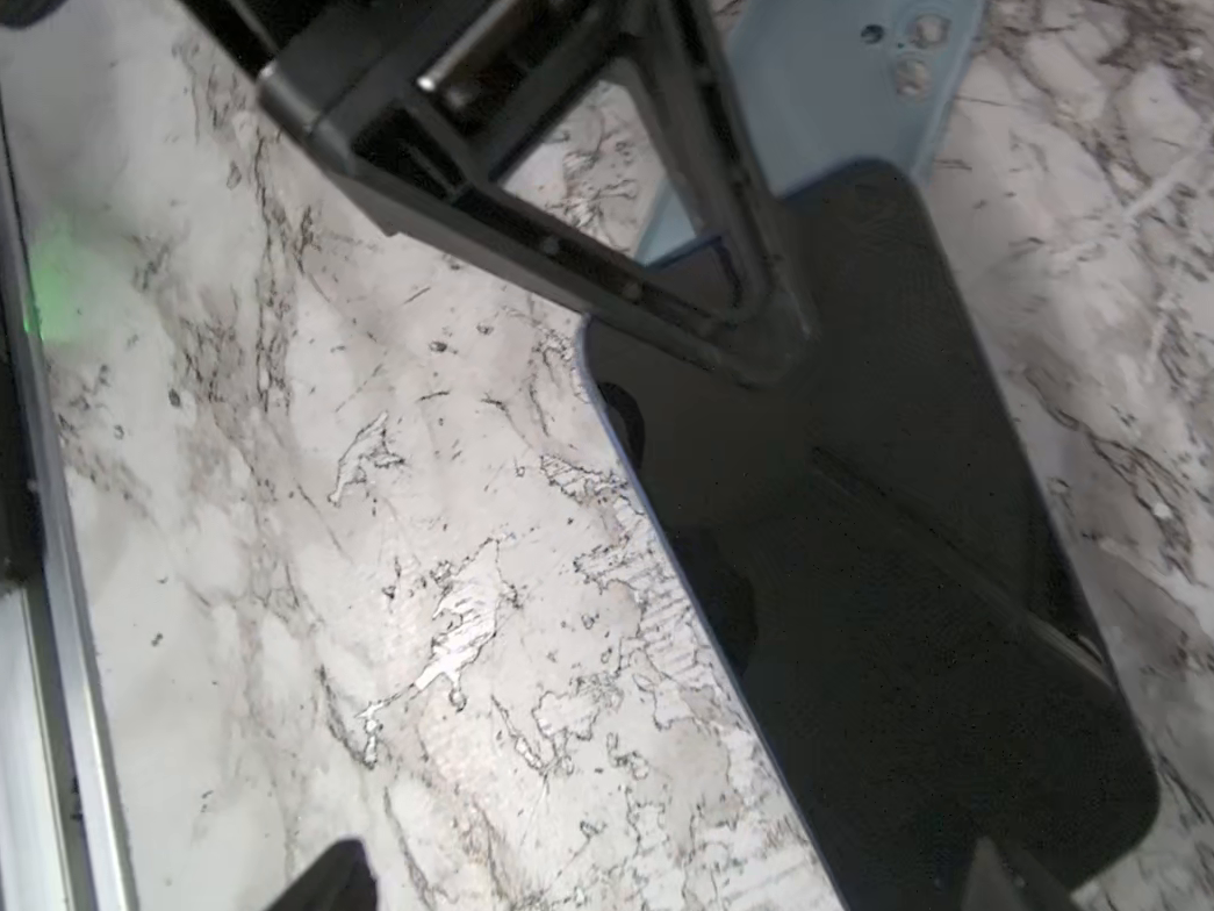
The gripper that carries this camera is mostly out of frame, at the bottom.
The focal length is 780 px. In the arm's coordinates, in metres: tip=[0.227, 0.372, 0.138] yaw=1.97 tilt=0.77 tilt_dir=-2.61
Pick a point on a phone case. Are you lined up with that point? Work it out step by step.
Phone case: pixel (853, 35)
Spot straight below the gripper: (732, 779)
Gap right in the picture ≈ 0.049 m
Gap up in the picture ≈ 0.220 m
Picture right, in the arm's axes = (cos(yaw), sin(yaw)) = (cos(1.97), sin(1.97)) = (-0.389, 0.921)
Picture up, in the arm's axes = (-sin(yaw), cos(yaw)) = (-0.921, -0.389)
Move = gap right · picture right + gap up · picture up = 0.049 · (-0.389, 0.921) + 0.220 · (-0.921, -0.389) = (-0.222, -0.040) m
Goal = tip + move = (0.227, 0.372) + (-0.222, -0.040) = (0.005, 0.332) m
Distance to move = √((-0.222)² + (-0.040)²) = 0.226 m
Lined up (within 0.02 m)? 0.226 ≥ 0.02, so no
